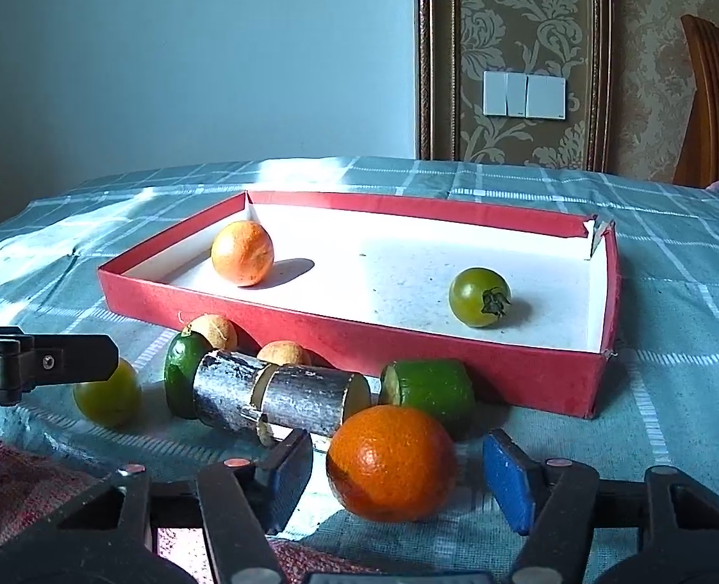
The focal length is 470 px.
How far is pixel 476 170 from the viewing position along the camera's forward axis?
0.630 m

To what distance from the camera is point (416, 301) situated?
299 millimetres

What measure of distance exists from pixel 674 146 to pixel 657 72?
19.0 centimetres

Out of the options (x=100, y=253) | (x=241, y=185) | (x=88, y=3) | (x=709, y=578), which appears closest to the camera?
(x=709, y=578)

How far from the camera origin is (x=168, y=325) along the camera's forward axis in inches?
11.19

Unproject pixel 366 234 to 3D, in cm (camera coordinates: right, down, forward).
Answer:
(0.6, -4.9, 40.1)

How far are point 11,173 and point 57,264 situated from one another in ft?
2.748

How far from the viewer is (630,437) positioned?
0.180 meters

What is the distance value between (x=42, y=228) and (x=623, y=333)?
0.680 m

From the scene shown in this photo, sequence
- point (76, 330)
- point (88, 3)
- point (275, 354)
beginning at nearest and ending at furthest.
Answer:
point (275, 354) < point (76, 330) < point (88, 3)

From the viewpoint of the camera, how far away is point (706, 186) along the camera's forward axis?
0.831 meters

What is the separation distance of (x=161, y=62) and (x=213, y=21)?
0.464 ft

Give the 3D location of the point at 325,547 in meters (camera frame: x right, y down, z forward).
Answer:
(-0.013, 0.086, 0.147)

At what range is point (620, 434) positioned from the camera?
0.602 feet

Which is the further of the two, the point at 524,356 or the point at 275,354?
the point at 275,354

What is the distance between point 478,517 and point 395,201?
0.932 feet

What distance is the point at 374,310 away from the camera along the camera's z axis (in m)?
0.293

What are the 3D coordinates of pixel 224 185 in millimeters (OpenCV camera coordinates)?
(-180, -142, 612)

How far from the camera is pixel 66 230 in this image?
51.9 centimetres

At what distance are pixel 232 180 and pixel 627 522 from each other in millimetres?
653

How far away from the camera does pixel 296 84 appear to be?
894 millimetres

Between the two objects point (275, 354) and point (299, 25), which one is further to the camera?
point (299, 25)

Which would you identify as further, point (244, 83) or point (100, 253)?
point (244, 83)
